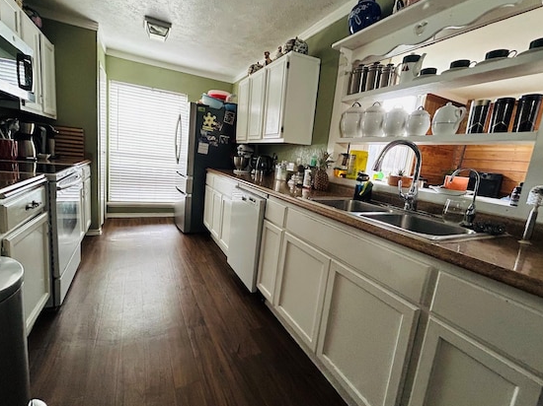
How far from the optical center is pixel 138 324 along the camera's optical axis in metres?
1.61

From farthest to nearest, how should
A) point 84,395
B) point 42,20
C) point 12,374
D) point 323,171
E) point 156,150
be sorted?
point 156,150 > point 42,20 > point 323,171 > point 84,395 > point 12,374

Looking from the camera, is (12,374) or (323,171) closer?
(12,374)

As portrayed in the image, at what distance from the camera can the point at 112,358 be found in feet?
4.37

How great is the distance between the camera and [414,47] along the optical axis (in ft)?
5.34

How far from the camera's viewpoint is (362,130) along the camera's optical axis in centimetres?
188

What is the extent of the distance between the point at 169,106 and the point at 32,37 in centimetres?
185

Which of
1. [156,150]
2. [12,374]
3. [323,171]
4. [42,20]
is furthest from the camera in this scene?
[156,150]

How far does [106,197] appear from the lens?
3.70 metres

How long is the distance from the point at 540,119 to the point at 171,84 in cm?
411

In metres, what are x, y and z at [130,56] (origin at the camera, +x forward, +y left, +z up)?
(3.54, 2.03, 2.10)

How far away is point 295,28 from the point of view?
2483 millimetres

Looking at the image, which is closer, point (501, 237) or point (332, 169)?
point (501, 237)

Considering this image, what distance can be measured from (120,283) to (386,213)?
2061 millimetres

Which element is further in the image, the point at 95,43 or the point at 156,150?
the point at 156,150

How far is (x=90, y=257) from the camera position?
244 centimetres

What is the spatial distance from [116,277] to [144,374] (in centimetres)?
113

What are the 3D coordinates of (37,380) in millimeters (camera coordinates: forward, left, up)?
(1162, 1107, -838)

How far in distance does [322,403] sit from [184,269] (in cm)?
162

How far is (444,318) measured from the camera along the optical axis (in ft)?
2.72

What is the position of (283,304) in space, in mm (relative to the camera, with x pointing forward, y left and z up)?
(1666, -75, -663)

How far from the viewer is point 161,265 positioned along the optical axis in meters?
2.43

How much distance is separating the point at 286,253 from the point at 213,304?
0.75m
